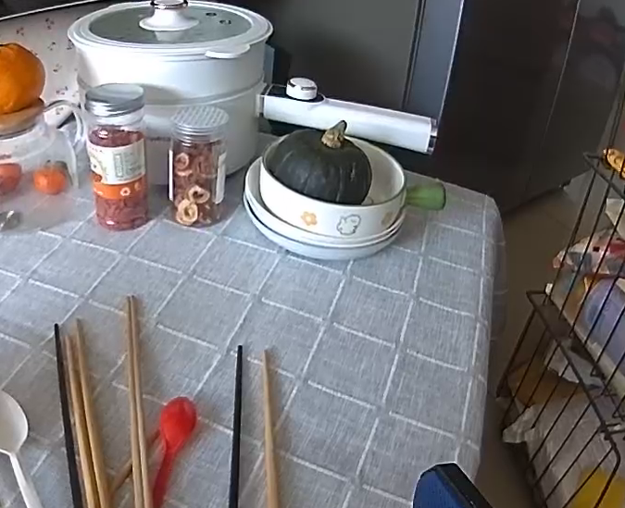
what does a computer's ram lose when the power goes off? the data stored in it
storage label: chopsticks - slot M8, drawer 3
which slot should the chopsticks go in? the chopsticks should go in slot M8.
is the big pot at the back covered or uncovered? the pot is covered with its lid.
Need to know if the spot at (521, 408) is further from the camera than the white spoon @ (10, 443). Answer yes or no. yes
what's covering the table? the table is covered with a grey cloth that has a pale grid pattern.
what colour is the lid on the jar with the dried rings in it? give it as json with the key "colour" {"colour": "white"}
